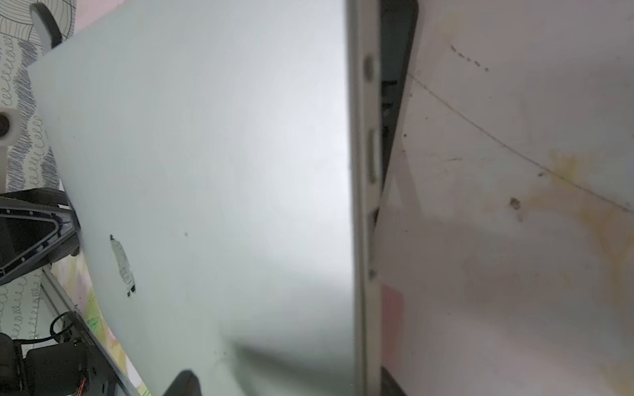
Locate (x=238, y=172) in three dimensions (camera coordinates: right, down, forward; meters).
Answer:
(-0.018, -0.005, 0.074)

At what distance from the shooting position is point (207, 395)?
0.13 m

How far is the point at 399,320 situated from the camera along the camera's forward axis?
17.7cm

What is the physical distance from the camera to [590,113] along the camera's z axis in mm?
137

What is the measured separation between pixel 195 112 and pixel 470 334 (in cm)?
14.5

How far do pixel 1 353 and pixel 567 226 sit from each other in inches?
21.06

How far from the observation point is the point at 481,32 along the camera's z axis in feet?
0.53

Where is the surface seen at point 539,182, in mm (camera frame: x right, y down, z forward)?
(87, -6, 146)

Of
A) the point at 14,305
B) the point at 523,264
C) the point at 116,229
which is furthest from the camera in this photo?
the point at 14,305

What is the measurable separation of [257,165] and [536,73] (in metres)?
0.13

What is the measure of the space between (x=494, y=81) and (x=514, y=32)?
19 millimetres

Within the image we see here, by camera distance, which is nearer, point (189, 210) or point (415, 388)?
point (189, 210)

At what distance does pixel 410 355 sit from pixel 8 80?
763 mm

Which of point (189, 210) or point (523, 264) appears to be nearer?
point (189, 210)

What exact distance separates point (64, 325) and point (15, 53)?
0.46 metres

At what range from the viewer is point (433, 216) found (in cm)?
17.0

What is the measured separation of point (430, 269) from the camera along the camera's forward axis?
17.0cm

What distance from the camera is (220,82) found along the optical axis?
0.230ft

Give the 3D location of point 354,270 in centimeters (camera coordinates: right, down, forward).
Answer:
(0.7, 1.3, 6.5)

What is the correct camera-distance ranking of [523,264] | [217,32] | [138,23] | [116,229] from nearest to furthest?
1. [217,32]
2. [138,23]
3. [523,264]
4. [116,229]

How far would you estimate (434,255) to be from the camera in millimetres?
169

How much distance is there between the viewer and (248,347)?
3.92 inches

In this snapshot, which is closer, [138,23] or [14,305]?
[138,23]
